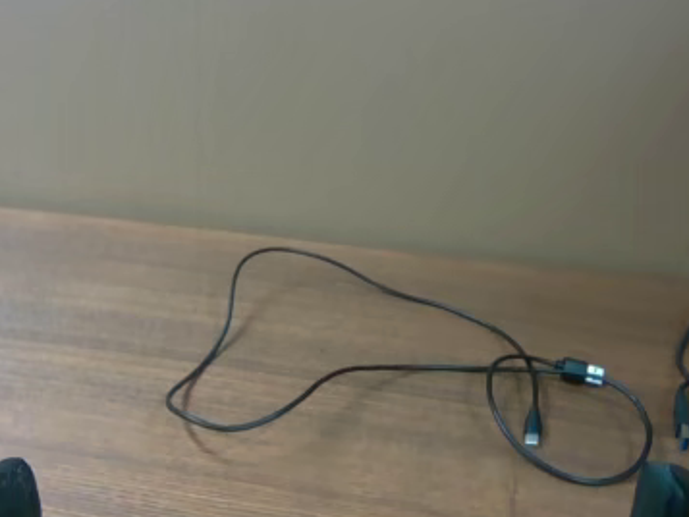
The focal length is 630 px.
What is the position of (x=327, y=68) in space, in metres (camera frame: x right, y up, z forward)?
(-0.016, 0.179, 0.592)

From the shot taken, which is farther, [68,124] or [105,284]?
[68,124]

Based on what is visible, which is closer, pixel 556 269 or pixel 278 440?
pixel 278 440

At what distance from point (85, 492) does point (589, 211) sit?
19.96 inches

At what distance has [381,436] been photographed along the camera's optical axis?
384 millimetres

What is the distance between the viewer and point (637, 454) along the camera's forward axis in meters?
0.383

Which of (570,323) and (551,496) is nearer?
(551,496)

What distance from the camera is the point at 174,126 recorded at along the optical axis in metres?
0.632

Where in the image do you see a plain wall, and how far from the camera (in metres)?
[352, 72], 0.590 metres

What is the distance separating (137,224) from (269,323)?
0.235 metres

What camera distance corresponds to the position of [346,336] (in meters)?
0.486

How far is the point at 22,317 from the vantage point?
47.8 centimetres

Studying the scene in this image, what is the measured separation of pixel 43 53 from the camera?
616mm

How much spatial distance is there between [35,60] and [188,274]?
27.6 cm

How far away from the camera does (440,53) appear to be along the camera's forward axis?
22.61 inches

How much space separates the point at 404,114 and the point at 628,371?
0.993 feet

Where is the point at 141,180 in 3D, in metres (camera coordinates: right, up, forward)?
(-0.214, 0.082, 0.661)

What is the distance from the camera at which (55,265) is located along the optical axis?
0.558 meters
